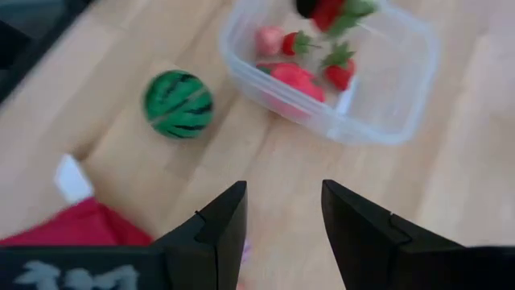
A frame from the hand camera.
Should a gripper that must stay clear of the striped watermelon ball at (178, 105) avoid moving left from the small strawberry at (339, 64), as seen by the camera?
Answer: yes
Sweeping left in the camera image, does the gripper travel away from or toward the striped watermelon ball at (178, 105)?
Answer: toward
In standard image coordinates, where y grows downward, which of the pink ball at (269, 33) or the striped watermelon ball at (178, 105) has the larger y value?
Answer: the striped watermelon ball
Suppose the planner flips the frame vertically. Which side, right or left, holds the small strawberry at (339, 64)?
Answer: right
